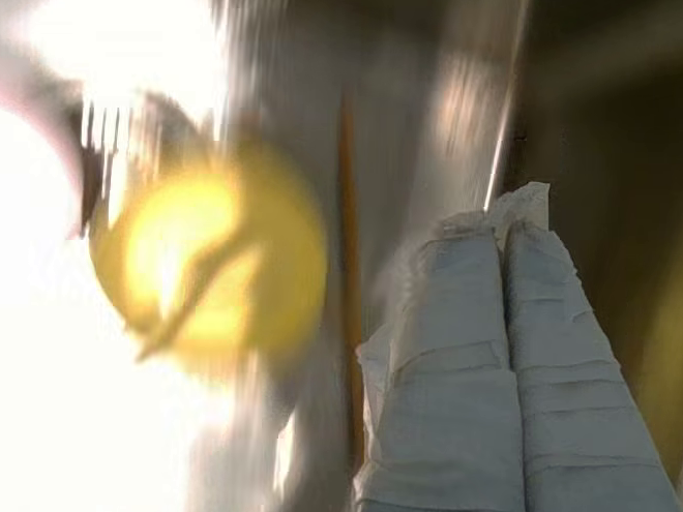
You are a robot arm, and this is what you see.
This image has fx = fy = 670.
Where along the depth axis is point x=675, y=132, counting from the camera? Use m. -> 0.294 metres.
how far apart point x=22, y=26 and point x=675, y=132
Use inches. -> 13.3 inches.
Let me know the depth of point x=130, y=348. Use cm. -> 39.9 centimetres.
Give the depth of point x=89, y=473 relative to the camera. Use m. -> 0.394 metres.
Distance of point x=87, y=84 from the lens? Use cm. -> 38.7 centimetres.
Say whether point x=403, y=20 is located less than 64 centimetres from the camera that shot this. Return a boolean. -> True
